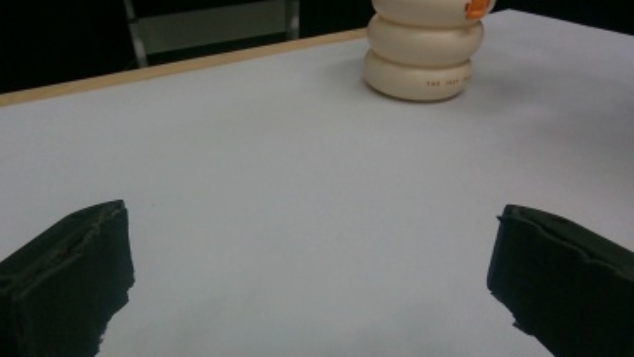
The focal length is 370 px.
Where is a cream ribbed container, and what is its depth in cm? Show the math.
Pixel: (426, 32)
Opposite edges: (369, 50), (474, 50)
Size in the image = 474 − 369 = 105 px
Physical size ≈ 9.0 cm
Distance = focal length × physical size / size in the image = 370 × 9.0 / 105 = 31.7 cm
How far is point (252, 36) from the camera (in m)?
1.817
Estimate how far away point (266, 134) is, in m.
0.304
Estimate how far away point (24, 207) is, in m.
0.238
